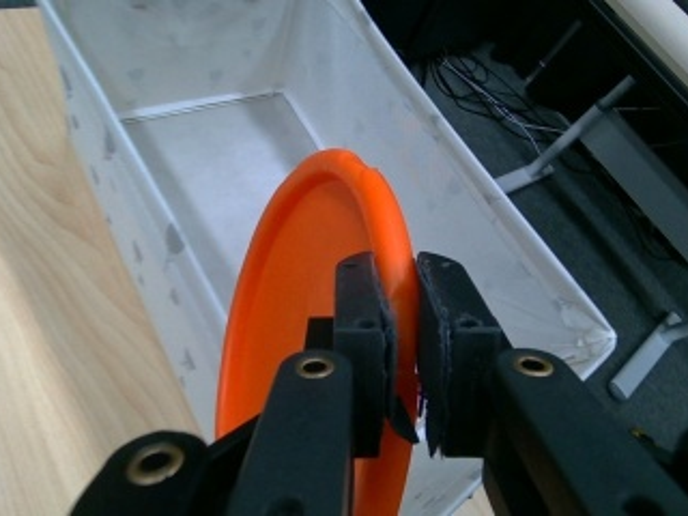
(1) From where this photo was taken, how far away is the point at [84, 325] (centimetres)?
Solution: roughly 41.9 cm
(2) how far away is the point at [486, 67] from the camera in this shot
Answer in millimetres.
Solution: roughly 2114 mm
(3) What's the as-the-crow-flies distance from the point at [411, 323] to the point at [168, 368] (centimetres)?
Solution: roughly 38.1 cm
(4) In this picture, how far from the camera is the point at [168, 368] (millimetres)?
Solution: roughly 425 mm
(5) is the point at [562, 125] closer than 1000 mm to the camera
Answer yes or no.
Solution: no
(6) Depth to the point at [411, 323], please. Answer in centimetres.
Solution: roughly 9.6 cm
